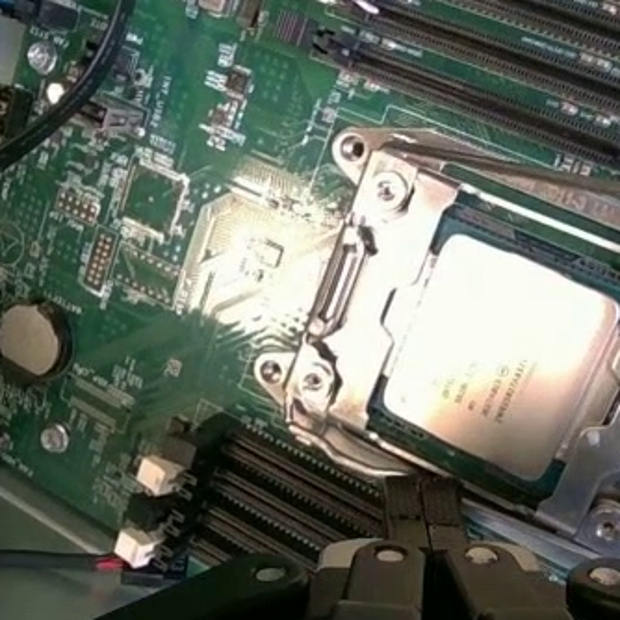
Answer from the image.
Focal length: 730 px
(1) Suppose the robot wants the cpu dead centre in its view. Should it rotate the camera left or right?
Solution: Right.
(2) If this photo were printed as a transparency, would the cpu appear on the right or left when viewed face-down?
Solution: Left.
